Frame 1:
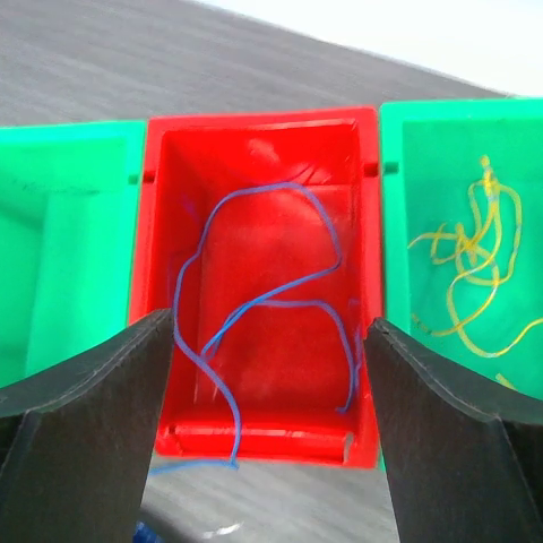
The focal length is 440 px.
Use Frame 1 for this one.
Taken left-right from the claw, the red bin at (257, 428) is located 0.6 centimeters to the left.
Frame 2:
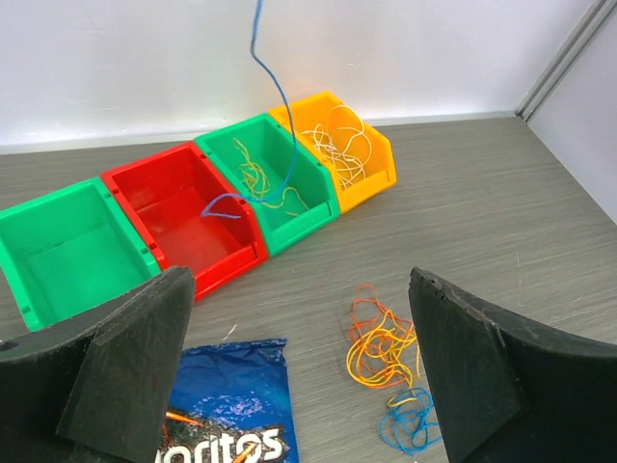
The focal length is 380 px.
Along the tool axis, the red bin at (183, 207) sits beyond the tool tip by 27.9 centimeters.
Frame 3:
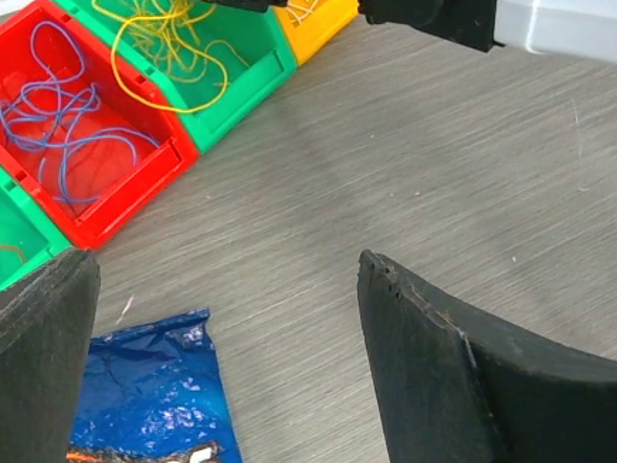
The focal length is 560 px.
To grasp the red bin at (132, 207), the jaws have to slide left.
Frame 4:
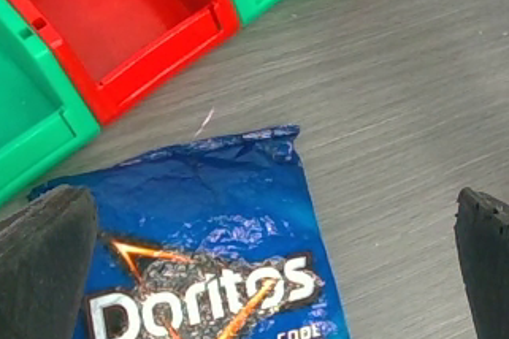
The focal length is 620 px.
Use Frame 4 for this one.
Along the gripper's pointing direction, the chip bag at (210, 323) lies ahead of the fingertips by 6.4 centimeters.
